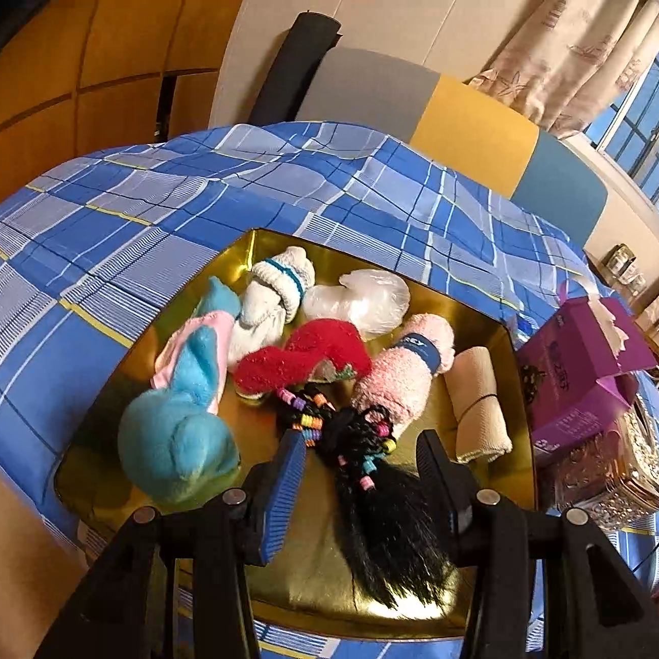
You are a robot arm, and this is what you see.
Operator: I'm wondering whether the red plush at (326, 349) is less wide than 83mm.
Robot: Yes
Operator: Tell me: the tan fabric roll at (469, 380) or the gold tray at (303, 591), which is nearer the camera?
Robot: The closer one is the gold tray.
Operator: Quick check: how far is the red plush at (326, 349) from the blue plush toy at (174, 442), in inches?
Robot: The distance is about 4.3in.
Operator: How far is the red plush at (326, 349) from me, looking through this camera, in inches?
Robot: The red plush at (326, 349) sits about 7.7in away.
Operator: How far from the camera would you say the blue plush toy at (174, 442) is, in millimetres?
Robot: About 116mm.
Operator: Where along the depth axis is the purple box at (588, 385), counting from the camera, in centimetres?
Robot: It's about 17.2cm away.
